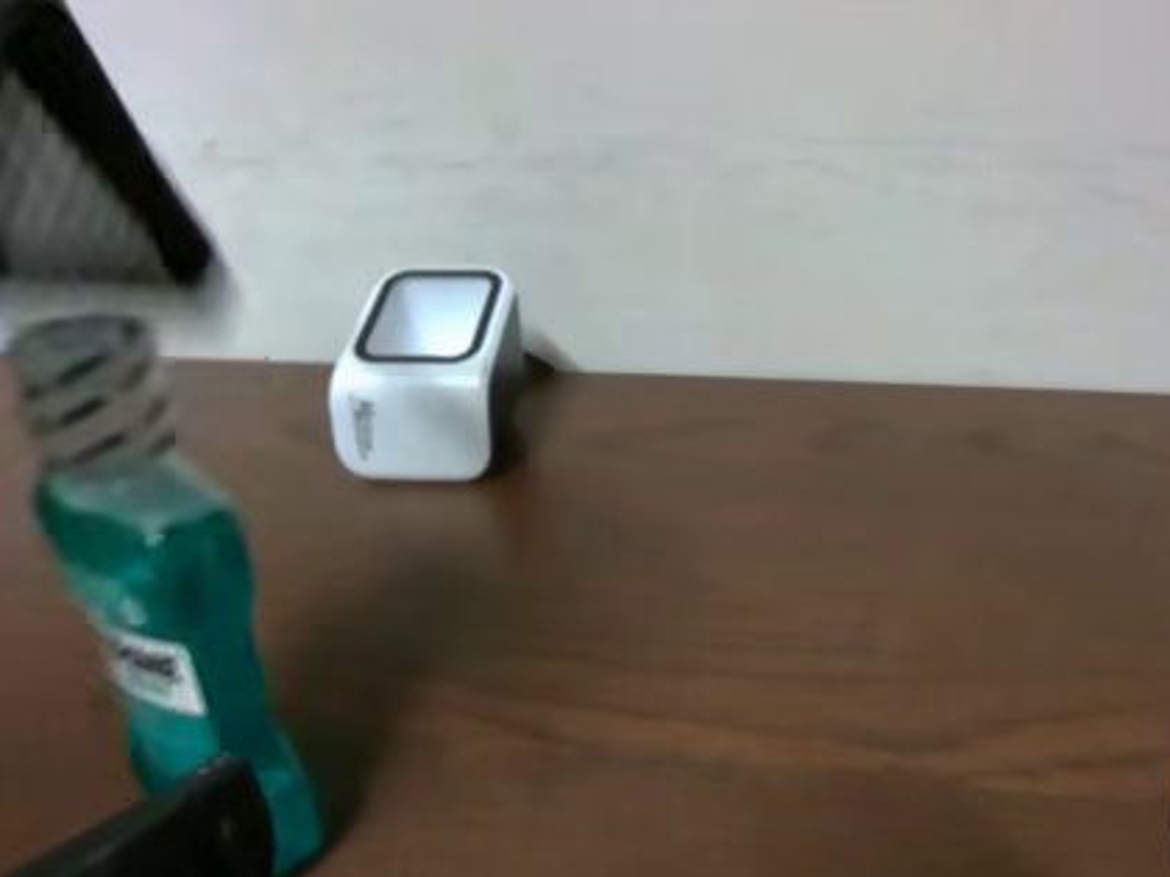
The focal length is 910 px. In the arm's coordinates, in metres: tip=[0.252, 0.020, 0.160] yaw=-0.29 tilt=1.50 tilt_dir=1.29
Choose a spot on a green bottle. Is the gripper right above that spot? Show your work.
Green bottle: at (171, 655)
Going straight down, the gripper lands: below the image
Offset right in the image ≈ -0.143 m
Offset up in the image ≈ 0.119 m
Image right, in the arm's axes = (cos(yaw), sin(yaw)) = (cos(-0.29), sin(-0.29)) = (0.958, -0.286)
Image up, in the arm's axes = (-sin(yaw), cos(yaw)) = (0.286, 0.958)
Move = offset right · image right + offset up · image up = -0.143 · (0.958, -0.286) + 0.119 · (0.286, 0.958) = (-0.103, 0.155) m
Goal = tip + move = (0.252, 0.020) + (-0.103, 0.155) = (0.149, 0.175) m
Distance to move = √((-0.103)² + 0.155²) = 0.186 m
Lined up (within 0.02 m)? 0.186 ≥ 0.02, so no
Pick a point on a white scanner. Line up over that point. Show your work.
White scanner: at (424, 377)
Going straight down, the gripper lands: below the image
Offset right in the image ≈ -0.152 m
Offset up in the image ≈ 0.376 m
Image right, in the arm's axes = (cos(yaw), sin(yaw)) = (cos(-0.29), sin(-0.29)) = (0.958, -0.286)
Image up, in the arm's axes = (-sin(yaw), cos(yaw)) = (0.286, 0.958)
Move = offset right · image right + offset up · image up = -0.152 · (0.958, -0.286) + 0.376 · (0.286, 0.958) = (-0.038, 0.404) m
Goal = tip + move = (0.252, 0.020) + (-0.038, 0.404) = (0.214, 0.424) m
Distance to move = √((-0.038)² + 0.404²) = 0.406 m
Already lined up (within 0.02 m)? 0.406 ≥ 0.02, so no
